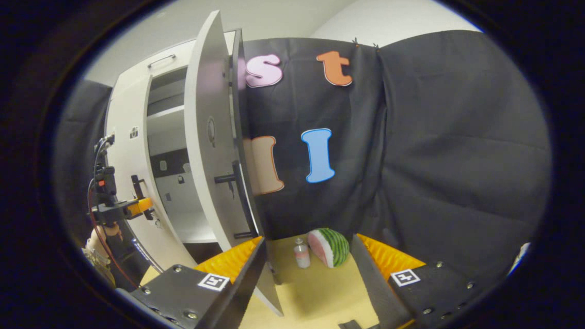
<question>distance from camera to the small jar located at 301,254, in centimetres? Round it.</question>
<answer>71</answer>
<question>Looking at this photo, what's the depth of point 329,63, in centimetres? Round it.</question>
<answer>73</answer>
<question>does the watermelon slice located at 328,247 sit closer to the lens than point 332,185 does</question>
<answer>yes</answer>
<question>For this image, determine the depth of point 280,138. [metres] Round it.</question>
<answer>0.82</answer>
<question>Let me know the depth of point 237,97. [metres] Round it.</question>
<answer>0.39</answer>
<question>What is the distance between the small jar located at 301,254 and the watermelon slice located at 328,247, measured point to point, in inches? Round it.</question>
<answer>6</answer>
